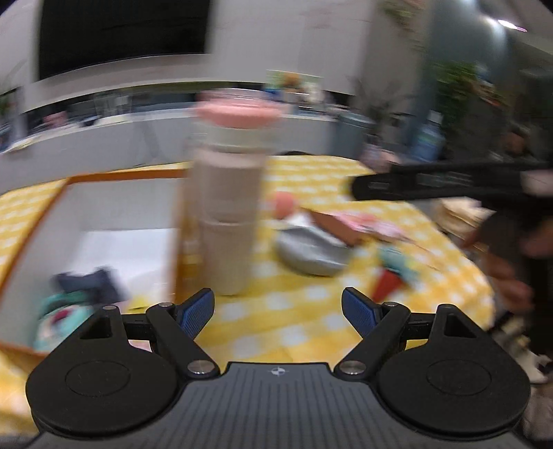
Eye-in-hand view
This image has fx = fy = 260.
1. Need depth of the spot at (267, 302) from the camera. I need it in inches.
Around 12.5in.
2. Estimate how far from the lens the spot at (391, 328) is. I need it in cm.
7.7cm or so.
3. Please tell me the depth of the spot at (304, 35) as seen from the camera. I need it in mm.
Maybe 1346mm.
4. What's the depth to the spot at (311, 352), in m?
Close to 0.273m.
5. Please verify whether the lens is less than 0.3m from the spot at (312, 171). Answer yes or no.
No
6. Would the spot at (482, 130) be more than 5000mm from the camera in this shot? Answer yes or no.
No
